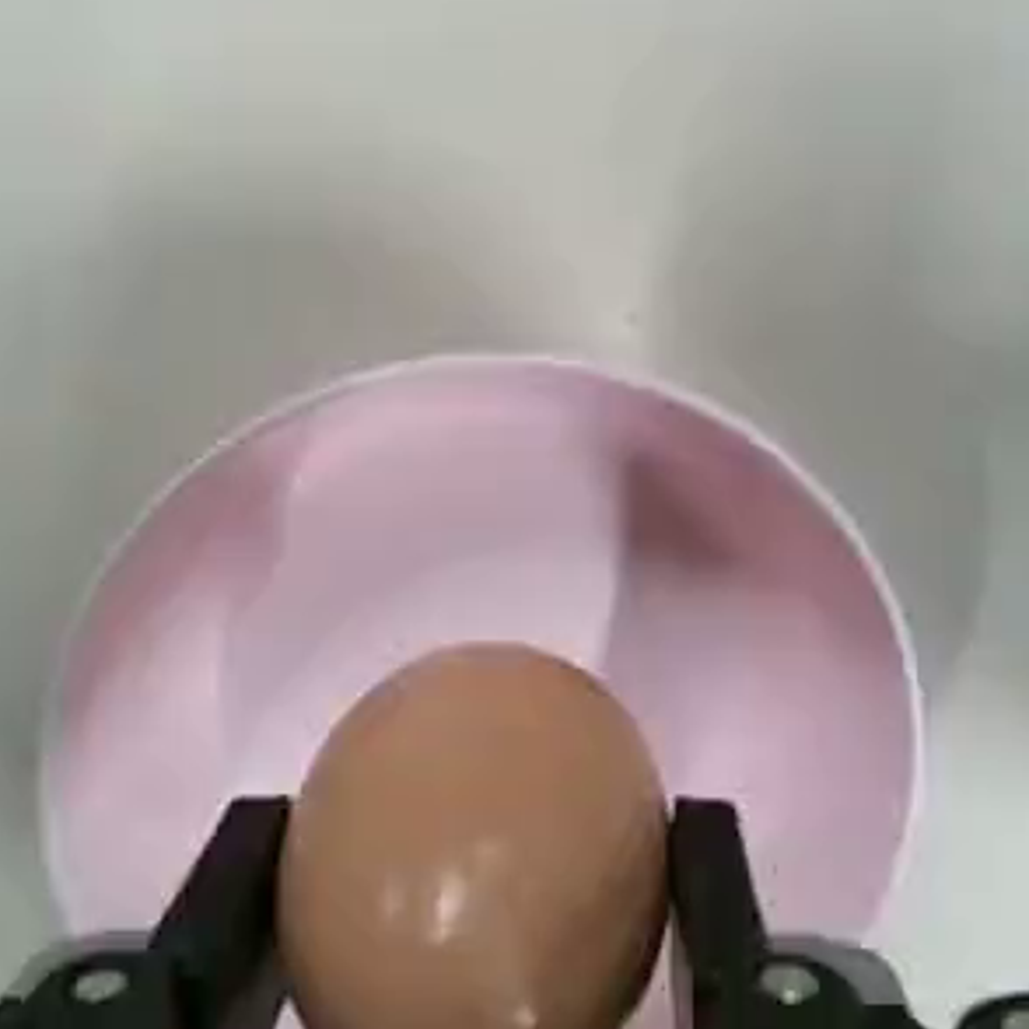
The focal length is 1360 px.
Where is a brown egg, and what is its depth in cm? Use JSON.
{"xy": [477, 883], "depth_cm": 12.9}
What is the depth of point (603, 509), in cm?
22.2
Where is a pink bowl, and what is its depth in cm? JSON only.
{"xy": [453, 502], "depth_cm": 21.9}
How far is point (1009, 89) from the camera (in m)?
0.221
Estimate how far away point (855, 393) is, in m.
0.227
